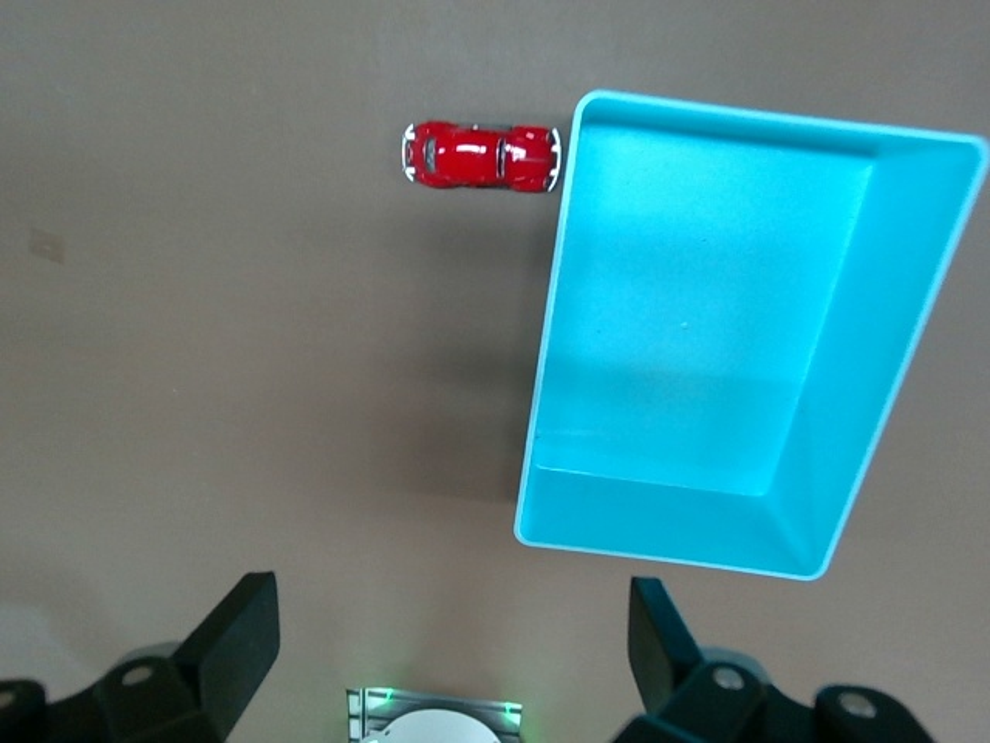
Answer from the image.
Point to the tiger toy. Tiger toy not found
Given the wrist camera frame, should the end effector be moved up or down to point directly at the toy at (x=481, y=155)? up
